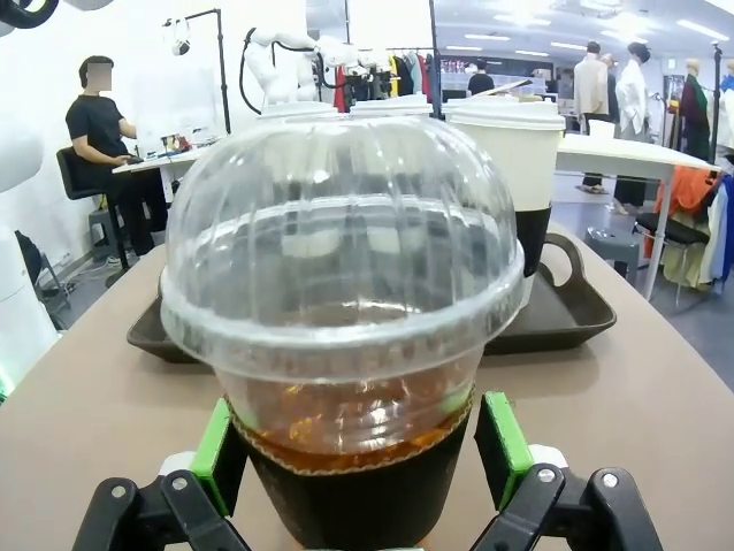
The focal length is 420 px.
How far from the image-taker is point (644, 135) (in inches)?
128.79

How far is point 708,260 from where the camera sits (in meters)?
1.953

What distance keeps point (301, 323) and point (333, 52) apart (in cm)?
224.7

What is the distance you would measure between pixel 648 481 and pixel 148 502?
23.8cm

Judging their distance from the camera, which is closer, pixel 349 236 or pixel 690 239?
pixel 349 236

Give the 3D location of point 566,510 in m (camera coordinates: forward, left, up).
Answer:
(0.081, -0.048, -0.056)

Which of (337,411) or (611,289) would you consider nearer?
(337,411)

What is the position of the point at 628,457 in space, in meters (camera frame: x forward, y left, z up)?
(0.194, -0.153, -0.105)

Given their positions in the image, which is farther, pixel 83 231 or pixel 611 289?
pixel 83 231

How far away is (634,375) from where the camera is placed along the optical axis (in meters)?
0.257

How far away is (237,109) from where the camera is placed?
2176 mm

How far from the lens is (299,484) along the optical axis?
92 millimetres

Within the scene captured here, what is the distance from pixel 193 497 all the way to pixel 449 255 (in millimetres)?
78

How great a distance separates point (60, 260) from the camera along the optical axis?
2.672 meters

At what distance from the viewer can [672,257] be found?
2.162 m

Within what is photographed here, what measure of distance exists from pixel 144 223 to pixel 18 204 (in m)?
1.080

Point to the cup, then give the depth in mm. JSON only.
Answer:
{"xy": [344, 334], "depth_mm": 69}

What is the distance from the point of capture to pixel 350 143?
7.7cm
